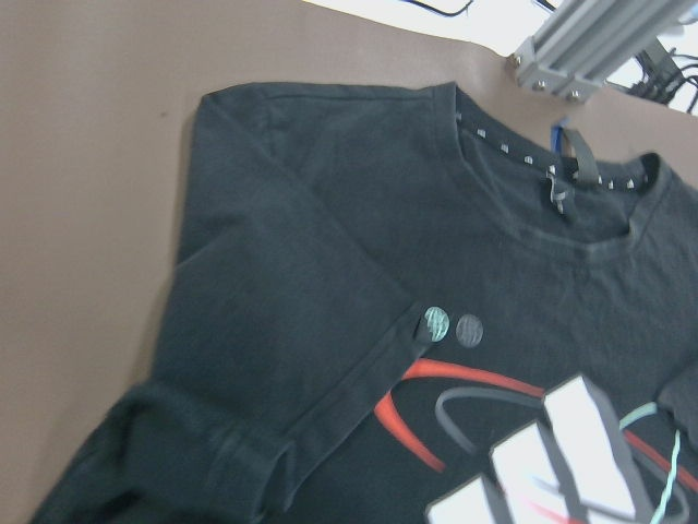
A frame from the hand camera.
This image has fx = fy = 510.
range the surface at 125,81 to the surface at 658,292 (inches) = 15.0
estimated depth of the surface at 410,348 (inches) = 11.5
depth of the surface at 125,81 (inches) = 11.5
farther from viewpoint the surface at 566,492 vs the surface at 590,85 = surface at 590,85
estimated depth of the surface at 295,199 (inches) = 11.6
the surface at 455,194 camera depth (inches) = 13.1
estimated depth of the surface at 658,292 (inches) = 14.5
